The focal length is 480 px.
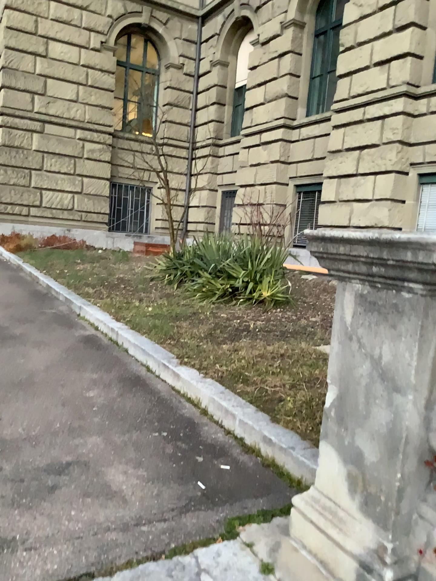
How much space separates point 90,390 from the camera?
2.94m

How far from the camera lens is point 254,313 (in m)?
4.86

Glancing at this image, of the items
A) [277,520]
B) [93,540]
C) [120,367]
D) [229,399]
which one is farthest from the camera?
[120,367]

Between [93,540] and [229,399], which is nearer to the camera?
[93,540]

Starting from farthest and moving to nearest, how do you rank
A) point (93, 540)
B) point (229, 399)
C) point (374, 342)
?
point (229, 399) → point (93, 540) → point (374, 342)

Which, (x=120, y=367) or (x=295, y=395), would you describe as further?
(x=120, y=367)

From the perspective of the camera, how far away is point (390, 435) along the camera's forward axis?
1349mm

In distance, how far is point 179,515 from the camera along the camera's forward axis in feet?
5.69

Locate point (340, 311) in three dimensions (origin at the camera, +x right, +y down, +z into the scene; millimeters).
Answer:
(399, 87, 1552)

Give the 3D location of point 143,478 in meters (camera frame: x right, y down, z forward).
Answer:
(-0.30, 0.80, 1.98)

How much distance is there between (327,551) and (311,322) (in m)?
3.00

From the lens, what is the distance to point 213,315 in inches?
189

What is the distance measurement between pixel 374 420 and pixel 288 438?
0.91 m

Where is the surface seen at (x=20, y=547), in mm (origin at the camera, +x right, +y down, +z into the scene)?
(-613, 819, 1497)

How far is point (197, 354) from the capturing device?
347 centimetres

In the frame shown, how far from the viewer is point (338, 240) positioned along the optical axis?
1.47 m

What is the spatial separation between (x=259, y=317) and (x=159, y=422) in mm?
2208

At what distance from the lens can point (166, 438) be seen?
2385 mm

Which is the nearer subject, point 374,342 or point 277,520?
point 374,342

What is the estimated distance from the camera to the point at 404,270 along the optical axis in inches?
49.9

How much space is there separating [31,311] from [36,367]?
1.79 m

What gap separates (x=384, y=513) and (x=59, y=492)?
1168mm

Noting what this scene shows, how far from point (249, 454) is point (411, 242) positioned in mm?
1539
